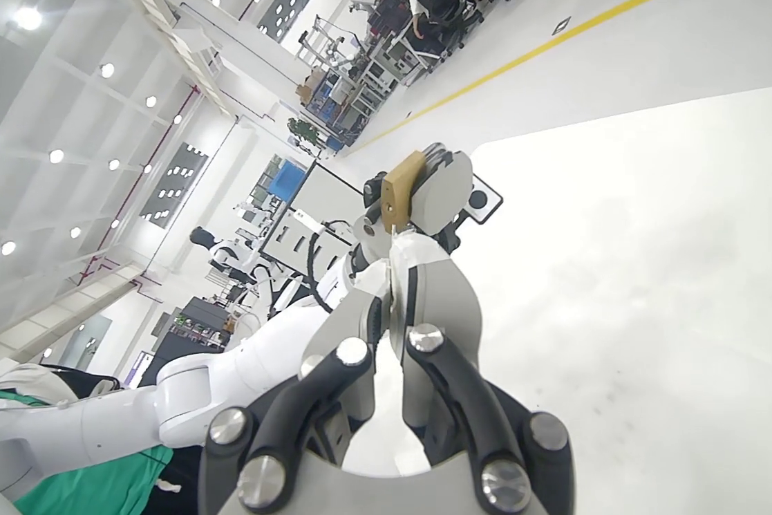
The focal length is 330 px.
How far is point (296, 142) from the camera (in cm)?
610.5
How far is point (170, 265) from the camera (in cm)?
585.1
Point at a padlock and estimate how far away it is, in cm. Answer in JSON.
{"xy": [400, 189], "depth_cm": 19.9}
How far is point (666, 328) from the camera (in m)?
0.284
